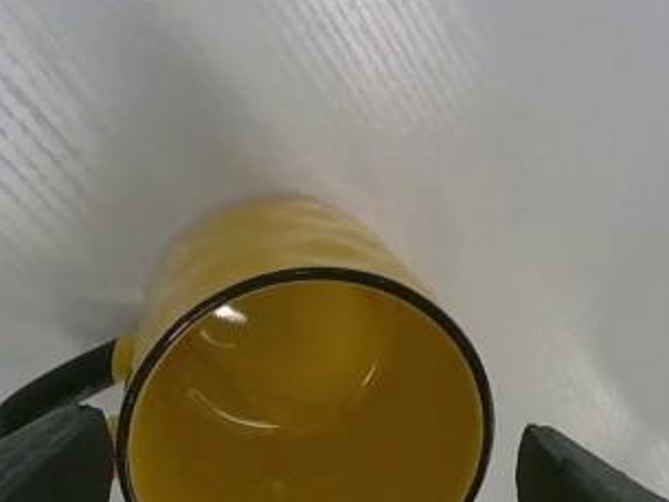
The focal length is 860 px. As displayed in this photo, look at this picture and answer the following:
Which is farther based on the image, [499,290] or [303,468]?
[499,290]

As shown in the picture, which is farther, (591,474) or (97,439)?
(97,439)

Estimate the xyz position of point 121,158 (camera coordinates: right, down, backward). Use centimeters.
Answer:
(-6.2, -2.6, -25.4)

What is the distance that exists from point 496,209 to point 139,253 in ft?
0.370

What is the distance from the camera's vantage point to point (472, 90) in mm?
265

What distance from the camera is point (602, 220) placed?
0.929 ft

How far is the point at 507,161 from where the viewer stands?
0.894ft

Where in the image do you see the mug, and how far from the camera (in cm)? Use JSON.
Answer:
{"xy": [299, 402], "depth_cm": 28.2}

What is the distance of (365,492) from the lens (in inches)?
9.25

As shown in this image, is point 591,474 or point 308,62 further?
point 308,62

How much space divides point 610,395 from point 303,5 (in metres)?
0.170

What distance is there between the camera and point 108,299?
0.869 feet

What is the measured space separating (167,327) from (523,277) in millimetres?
142

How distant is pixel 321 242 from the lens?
20.9 cm

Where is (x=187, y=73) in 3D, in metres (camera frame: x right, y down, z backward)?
(-0.042, -0.050, -0.250)

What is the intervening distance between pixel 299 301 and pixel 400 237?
0.038 metres

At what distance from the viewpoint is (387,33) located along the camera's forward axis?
0.256 metres

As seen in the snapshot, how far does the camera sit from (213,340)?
27.2 cm
